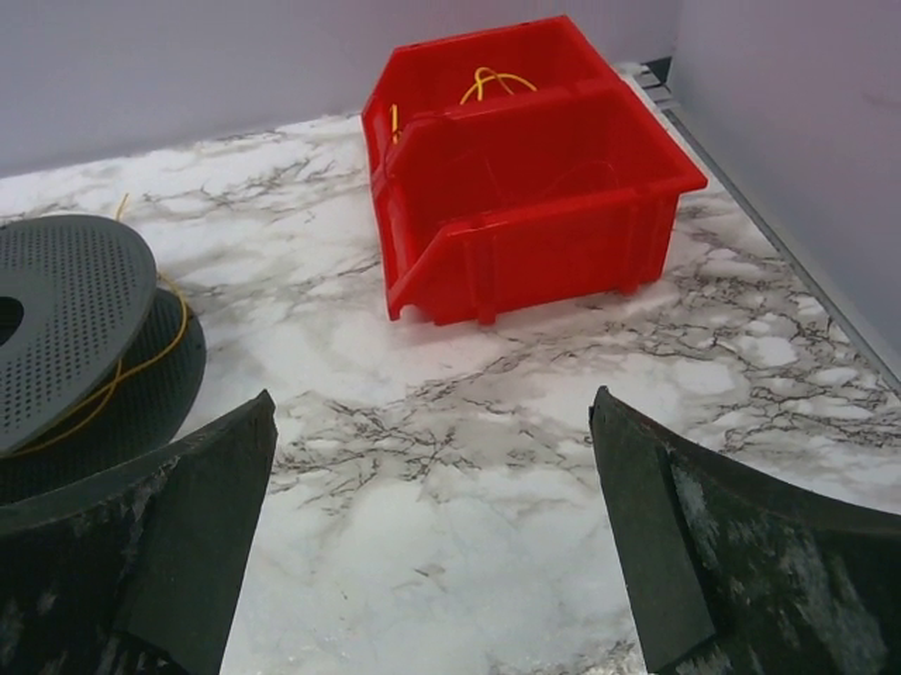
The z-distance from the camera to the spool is 301 millimeters.
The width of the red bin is 195 millimeters.
